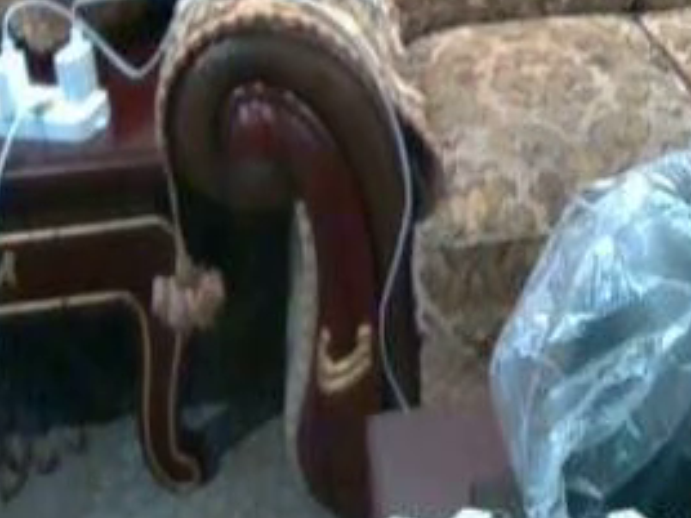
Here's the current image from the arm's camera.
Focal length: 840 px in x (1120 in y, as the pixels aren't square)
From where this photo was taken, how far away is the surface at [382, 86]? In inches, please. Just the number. 45.4
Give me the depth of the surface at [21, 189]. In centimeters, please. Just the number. 125.4
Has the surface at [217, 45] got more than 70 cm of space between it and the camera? Yes
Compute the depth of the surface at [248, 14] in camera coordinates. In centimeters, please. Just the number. 110.2
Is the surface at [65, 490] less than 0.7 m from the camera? No
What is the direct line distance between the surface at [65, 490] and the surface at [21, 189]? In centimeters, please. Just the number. 46.5
